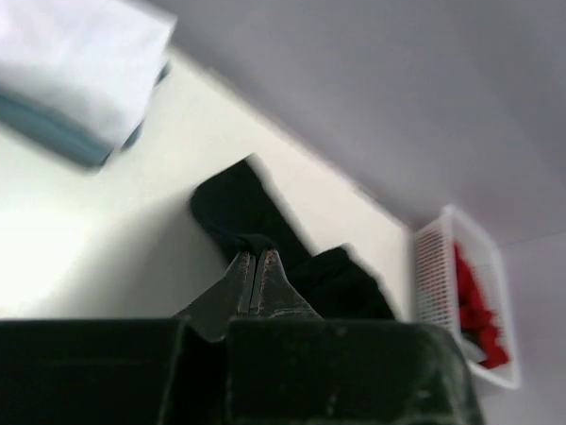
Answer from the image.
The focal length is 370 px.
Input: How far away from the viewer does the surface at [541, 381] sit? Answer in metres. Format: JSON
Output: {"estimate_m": 0.764}
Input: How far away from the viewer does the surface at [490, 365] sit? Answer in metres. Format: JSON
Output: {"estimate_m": 0.776}
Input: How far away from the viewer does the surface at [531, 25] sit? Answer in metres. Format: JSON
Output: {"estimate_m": 0.492}
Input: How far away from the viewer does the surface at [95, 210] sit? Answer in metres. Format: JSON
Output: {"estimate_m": 0.418}
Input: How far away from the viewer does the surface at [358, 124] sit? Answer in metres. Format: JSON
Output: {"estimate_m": 0.680}
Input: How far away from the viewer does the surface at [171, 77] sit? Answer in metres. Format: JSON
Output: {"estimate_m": 0.555}
